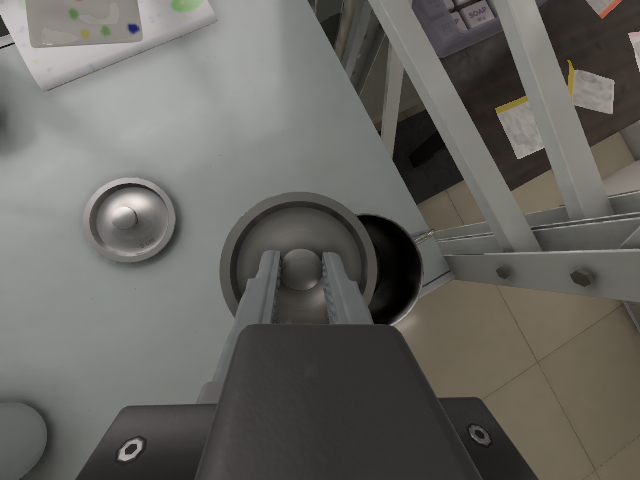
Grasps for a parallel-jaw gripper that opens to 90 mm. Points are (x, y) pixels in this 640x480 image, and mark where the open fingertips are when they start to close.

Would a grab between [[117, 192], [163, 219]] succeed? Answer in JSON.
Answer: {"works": false, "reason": "slips"}

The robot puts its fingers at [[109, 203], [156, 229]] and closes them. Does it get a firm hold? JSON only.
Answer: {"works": true}

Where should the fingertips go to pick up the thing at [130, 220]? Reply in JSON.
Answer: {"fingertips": [[125, 240], [138, 199]]}

